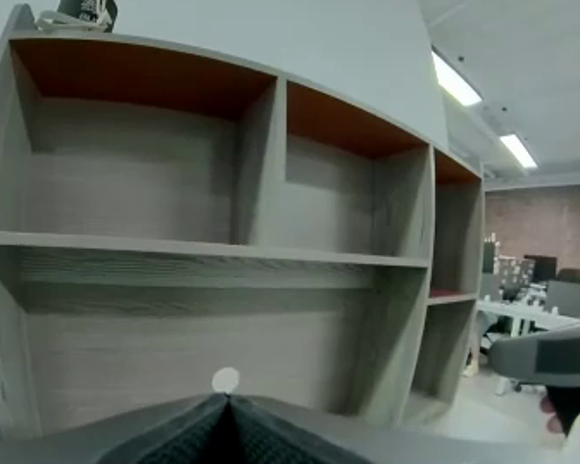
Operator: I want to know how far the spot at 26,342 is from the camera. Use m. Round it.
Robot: 0.22 meters
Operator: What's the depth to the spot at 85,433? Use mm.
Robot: 49 millimeters
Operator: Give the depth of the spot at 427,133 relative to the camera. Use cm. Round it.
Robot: 70 centimeters
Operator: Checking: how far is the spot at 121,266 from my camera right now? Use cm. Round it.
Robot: 29 centimeters
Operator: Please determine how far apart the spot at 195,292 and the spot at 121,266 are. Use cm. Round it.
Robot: 12 centimeters
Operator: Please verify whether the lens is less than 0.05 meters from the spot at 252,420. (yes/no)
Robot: no
